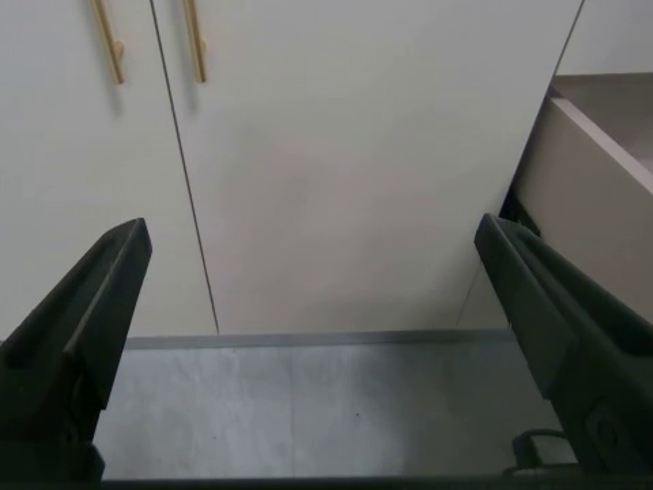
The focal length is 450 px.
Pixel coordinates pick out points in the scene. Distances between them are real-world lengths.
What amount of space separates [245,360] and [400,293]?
321 millimetres

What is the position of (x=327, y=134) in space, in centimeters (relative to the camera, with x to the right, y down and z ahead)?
(-0.1, -12.4, 49.8)

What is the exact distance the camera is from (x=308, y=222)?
1.912ft

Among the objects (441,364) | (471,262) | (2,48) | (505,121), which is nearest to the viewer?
(2,48)

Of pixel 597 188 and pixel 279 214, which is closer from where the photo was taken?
pixel 597 188

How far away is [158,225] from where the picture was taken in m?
0.560

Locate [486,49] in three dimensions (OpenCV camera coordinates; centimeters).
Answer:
(15.6, -19.3, 45.5)

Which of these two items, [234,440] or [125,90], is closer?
[125,90]

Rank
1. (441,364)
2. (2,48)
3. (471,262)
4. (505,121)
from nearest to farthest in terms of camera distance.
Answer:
1. (2,48)
2. (505,121)
3. (471,262)
4. (441,364)

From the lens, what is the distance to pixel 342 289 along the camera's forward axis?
0.680 metres

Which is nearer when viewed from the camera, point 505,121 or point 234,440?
point 505,121

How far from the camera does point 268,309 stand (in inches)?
27.43

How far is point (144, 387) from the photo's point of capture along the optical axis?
75.8 centimetres

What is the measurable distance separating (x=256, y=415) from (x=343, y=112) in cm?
51.7

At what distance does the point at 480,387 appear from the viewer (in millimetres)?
808

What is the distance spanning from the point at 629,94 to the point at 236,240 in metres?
0.541

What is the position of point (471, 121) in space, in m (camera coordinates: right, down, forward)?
(0.158, -0.136, 0.509)

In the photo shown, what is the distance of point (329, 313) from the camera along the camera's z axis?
2.359ft

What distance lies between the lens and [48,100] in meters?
0.433

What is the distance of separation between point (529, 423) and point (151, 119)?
0.744 meters

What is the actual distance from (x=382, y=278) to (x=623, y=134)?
385 millimetres

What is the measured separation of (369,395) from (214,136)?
20.51 inches

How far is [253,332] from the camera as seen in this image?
2.400 feet
